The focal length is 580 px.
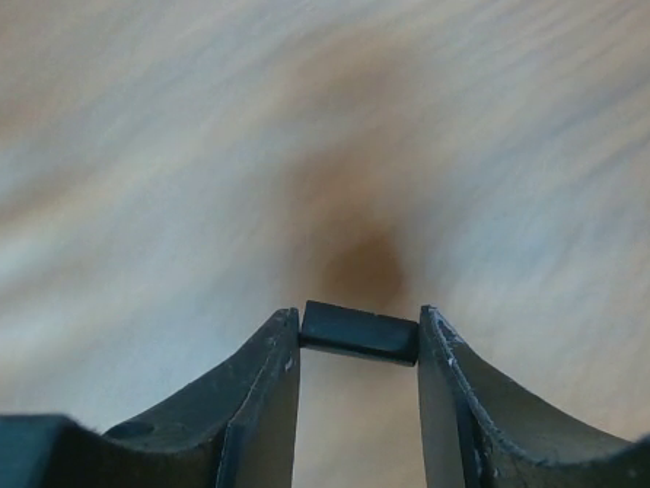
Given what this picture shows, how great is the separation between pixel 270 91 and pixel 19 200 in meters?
0.080

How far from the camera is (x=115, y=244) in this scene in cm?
17.3

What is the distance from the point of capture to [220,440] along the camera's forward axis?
7.1cm

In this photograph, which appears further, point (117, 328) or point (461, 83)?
point (117, 328)

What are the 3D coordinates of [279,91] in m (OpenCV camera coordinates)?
(-0.012, -0.042, 0.161)

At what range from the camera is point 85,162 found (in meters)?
0.168

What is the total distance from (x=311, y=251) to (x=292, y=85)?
48 millimetres

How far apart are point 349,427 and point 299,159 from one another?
88 mm

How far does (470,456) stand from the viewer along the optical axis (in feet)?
0.239

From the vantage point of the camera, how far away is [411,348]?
0.146 metres

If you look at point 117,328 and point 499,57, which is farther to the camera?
point 117,328

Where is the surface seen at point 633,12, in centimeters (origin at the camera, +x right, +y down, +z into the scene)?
(8.4, -6.4, 15.1)

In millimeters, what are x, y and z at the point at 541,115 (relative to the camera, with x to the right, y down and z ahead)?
(61, -36, 159)

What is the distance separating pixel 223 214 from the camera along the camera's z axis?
6.69 inches

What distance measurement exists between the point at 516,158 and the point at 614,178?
3.0cm

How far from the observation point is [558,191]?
0.539 ft

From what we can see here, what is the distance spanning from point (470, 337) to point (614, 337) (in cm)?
4.6

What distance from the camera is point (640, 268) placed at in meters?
0.169

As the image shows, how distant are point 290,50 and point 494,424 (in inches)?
4.64

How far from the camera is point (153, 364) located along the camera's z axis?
0.183 metres
